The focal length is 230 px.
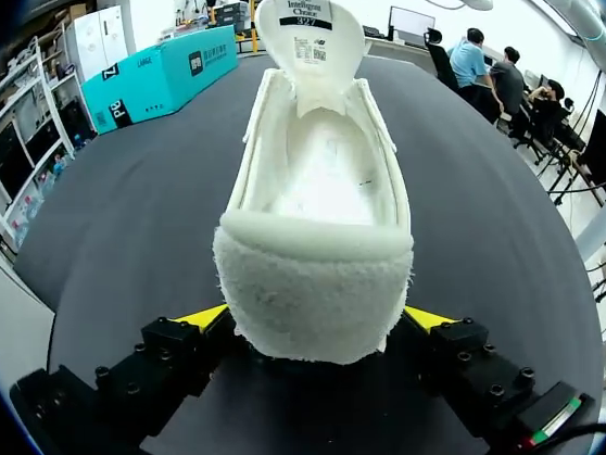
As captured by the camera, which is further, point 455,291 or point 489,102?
point 489,102

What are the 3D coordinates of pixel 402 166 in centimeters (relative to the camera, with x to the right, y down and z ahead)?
(11.1, -6.8, 23.3)

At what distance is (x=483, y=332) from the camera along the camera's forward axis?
0.054 m

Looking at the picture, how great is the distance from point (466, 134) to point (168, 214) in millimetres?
454

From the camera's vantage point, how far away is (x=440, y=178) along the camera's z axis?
0.223 m

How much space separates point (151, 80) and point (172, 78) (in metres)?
0.044

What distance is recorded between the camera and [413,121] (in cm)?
31.4

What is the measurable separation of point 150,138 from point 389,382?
44.3cm

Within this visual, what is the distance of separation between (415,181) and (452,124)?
23.2 cm

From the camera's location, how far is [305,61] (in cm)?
12.9

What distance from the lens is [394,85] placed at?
441 millimetres

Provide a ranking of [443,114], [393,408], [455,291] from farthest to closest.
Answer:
[443,114], [455,291], [393,408]

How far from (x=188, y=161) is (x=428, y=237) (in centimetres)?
27.4

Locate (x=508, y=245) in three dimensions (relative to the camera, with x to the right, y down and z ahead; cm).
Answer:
(20.8, 2.0, 16.2)

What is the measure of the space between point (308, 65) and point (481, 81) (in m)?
2.562

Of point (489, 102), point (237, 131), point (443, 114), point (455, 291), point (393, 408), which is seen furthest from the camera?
point (489, 102)

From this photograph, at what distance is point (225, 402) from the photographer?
105 millimetres

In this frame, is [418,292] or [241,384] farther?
[418,292]

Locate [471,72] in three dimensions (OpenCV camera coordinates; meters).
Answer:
(1.628, -1.526, 1.388)

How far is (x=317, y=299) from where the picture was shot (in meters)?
0.050

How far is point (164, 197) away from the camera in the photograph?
8.37 inches

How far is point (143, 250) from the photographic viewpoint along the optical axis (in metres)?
0.172
